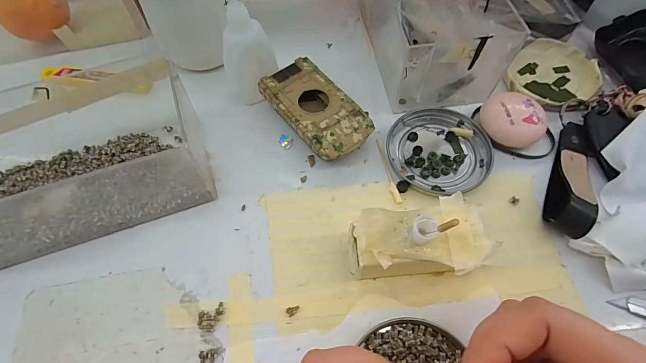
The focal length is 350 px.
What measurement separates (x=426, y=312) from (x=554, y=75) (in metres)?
0.250

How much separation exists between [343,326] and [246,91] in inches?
7.68

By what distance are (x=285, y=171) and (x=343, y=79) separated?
11.1cm

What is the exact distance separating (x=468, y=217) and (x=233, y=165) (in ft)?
0.583

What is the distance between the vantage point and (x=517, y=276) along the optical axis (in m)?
0.232

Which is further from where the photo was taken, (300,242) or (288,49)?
(288,49)

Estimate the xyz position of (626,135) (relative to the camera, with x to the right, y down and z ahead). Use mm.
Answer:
(223, -34, 255)

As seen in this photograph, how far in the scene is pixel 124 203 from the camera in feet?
0.813

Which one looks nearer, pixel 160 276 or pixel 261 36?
pixel 160 276

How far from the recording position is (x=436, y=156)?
274mm

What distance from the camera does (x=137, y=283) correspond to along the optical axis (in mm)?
236

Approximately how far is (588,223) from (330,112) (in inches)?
7.49

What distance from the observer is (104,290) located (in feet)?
0.764

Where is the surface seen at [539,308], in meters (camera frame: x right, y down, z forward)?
(0.089, 0.052, 0.143)

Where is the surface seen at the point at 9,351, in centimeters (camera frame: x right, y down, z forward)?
(-19.5, 10.6, 21.6)

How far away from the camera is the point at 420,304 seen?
0.225 meters

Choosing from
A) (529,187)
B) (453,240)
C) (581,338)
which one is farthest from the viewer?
(529,187)

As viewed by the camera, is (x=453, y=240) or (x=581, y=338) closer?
(x=581, y=338)

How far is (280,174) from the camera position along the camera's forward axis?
27.5 cm

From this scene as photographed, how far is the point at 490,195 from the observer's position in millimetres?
260

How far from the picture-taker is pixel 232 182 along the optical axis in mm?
271

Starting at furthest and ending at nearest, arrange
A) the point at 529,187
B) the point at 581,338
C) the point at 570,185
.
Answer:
the point at 529,187, the point at 570,185, the point at 581,338

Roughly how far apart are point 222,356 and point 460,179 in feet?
0.675
